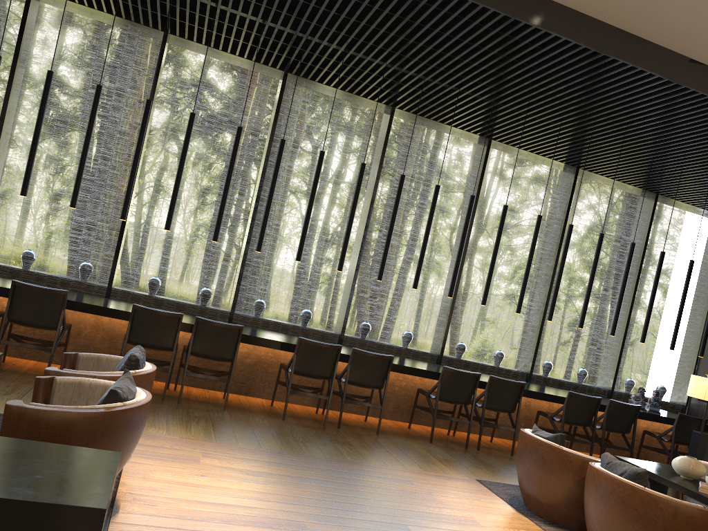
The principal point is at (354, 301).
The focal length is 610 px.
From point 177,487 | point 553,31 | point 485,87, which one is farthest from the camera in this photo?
point 485,87

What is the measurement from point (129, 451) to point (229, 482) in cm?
104

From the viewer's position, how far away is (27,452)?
2219 mm

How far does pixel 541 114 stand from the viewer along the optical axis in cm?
725

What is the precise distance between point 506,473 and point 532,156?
501cm

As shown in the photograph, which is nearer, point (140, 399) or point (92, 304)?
point (140, 399)

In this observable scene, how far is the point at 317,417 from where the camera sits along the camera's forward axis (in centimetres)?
646

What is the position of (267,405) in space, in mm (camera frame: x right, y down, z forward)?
(-917, 1106, 6524)

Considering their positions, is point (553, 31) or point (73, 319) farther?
point (73, 319)

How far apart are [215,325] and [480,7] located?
364 cm

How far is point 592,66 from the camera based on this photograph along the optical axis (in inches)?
226

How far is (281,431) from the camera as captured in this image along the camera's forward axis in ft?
18.2

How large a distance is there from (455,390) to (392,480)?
208cm

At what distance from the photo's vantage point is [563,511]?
4500 mm

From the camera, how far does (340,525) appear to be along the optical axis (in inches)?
142

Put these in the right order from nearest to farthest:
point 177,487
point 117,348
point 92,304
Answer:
point 177,487, point 92,304, point 117,348

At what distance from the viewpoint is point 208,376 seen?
5.87 meters

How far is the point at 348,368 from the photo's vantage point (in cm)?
626

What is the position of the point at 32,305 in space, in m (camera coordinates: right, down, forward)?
(-2.84, 0.04, 5.40)

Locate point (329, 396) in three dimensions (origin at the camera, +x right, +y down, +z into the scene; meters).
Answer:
(-0.25, 0.96, 6.19)

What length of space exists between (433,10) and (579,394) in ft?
14.4

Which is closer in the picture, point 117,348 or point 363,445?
point 363,445

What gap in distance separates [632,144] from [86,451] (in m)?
7.37
